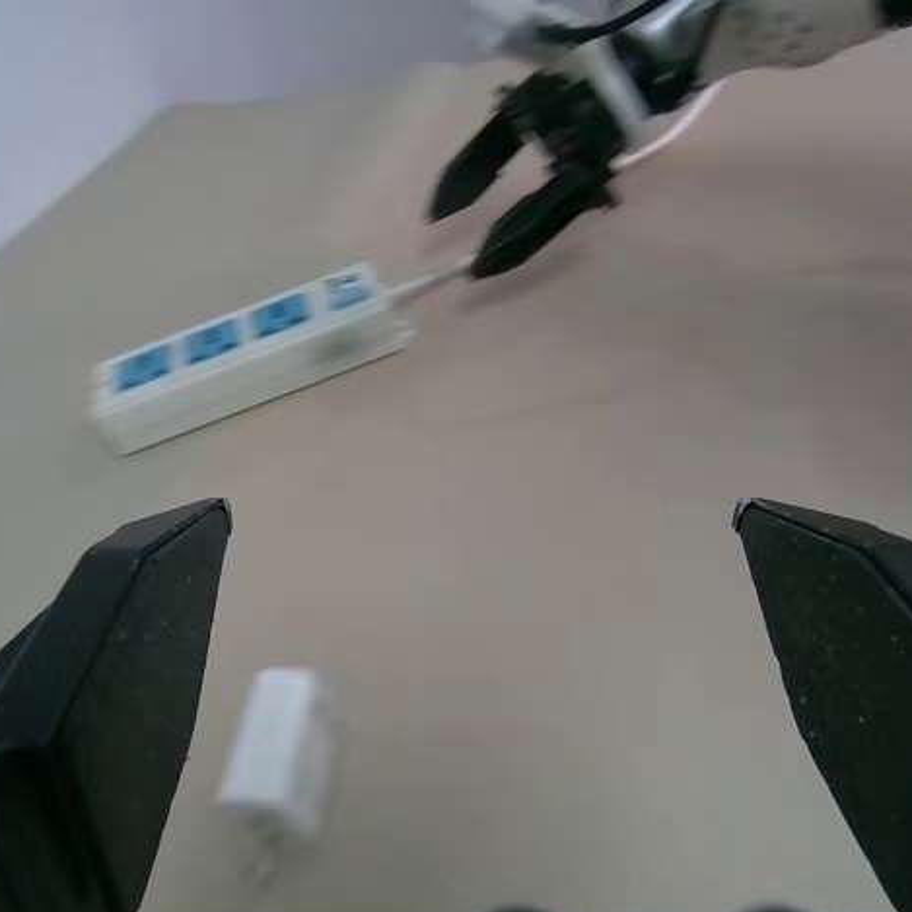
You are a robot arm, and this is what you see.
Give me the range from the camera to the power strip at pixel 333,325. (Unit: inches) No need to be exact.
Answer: 16 in
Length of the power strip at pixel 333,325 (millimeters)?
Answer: 176 mm
